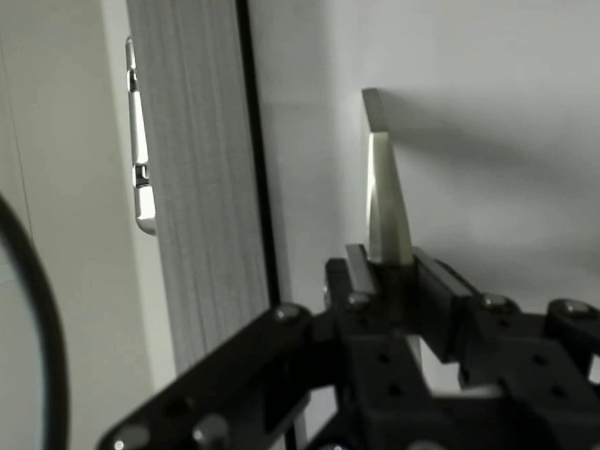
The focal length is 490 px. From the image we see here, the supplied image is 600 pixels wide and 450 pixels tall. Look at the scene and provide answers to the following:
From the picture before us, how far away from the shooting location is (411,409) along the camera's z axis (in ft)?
0.273

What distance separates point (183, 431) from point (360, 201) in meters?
0.117

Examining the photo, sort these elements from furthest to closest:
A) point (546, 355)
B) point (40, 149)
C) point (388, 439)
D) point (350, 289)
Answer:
point (40, 149) > point (350, 289) > point (546, 355) > point (388, 439)

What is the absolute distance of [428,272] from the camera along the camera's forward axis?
5.77 inches

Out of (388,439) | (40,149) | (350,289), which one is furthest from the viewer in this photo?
(40,149)

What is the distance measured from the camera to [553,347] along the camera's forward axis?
0.335ft

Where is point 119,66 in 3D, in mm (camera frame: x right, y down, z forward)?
(-294, -259, 790)

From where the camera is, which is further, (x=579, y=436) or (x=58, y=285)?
(x=58, y=285)

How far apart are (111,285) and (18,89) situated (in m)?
0.351

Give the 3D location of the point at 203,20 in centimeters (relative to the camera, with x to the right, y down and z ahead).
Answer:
(-3.3, -6.9, 16.4)

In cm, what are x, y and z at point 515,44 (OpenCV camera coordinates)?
(6.9, -5.8, 15.8)

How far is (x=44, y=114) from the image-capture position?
2.586 feet

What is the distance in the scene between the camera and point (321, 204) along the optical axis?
18.6 centimetres

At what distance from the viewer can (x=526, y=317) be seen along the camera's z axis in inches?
4.80

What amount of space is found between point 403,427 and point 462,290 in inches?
2.56

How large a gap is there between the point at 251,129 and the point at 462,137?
0.242 ft

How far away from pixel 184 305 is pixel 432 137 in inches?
4.24

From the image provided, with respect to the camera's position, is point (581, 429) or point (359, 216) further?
point (359, 216)

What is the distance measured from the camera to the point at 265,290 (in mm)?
175

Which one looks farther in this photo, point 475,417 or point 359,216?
point 359,216

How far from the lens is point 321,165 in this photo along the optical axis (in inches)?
7.28

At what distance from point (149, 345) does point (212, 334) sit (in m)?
0.711

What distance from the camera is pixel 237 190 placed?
0.170 m
